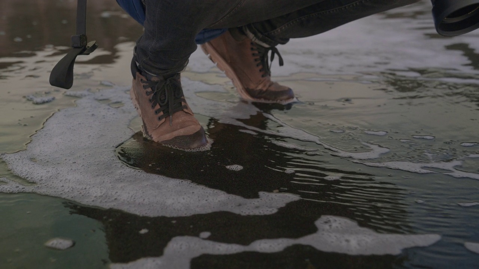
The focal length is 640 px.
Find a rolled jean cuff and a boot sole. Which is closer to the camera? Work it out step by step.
Rolled jean cuff: at (155, 66), depth ≈ 127.9 cm
Boot sole: at (234, 77), depth ≈ 158.5 cm
Depths: 127.9 < 158.5
Closer to the camera: rolled jean cuff
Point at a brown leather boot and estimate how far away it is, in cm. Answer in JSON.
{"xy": [248, 68], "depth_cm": 156.6}
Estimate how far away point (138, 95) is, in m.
1.357
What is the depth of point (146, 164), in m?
1.233
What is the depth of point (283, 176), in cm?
119.0
